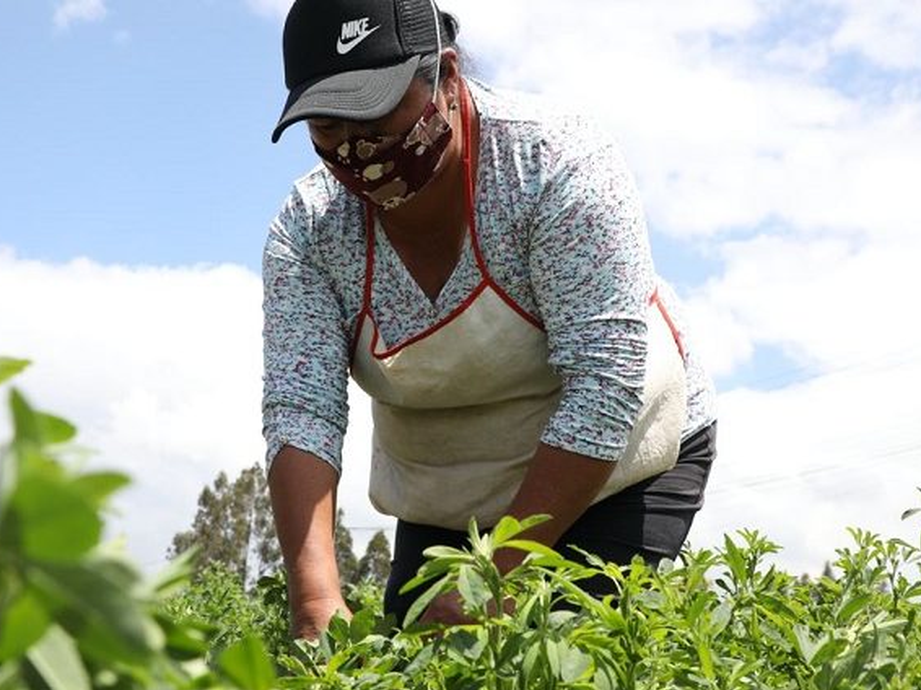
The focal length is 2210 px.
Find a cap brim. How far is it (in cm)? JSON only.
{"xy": [349, 95], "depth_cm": 261.0}
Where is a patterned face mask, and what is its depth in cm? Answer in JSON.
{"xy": [391, 160], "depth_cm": 263.3}
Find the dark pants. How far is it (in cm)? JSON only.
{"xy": [596, 529], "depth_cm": 273.0}
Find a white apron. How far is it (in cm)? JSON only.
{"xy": [488, 401], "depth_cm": 279.2}
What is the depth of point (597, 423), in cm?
252.5
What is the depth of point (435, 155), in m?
2.652
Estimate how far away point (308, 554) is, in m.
2.545
